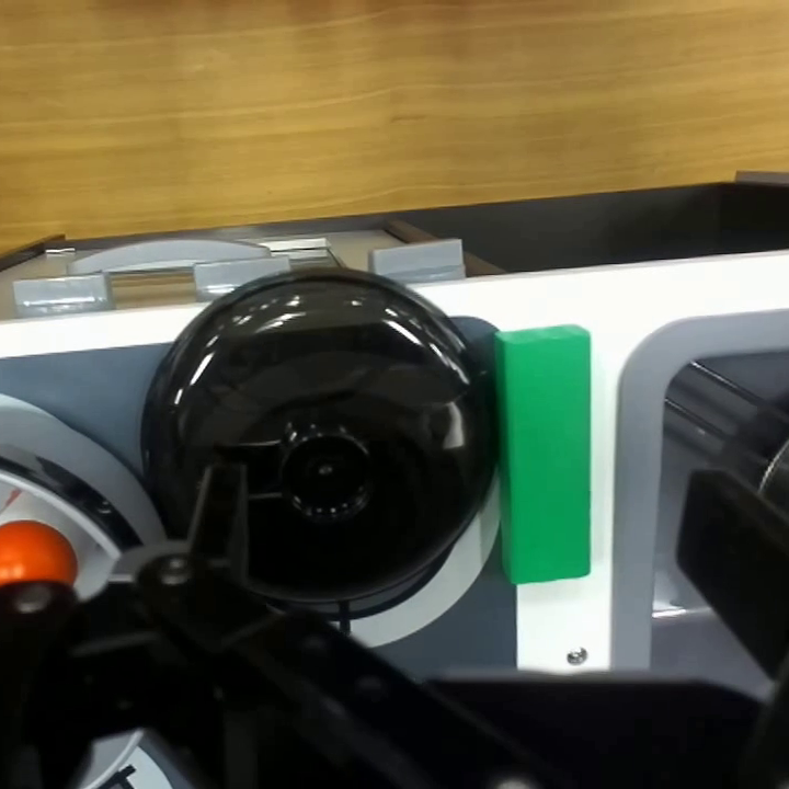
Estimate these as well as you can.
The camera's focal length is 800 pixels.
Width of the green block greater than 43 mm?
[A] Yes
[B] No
[B] No
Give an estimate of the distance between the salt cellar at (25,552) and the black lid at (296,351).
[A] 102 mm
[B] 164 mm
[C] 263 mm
[A] 102 mm
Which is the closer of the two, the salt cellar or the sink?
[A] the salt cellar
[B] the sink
[A] the salt cellar
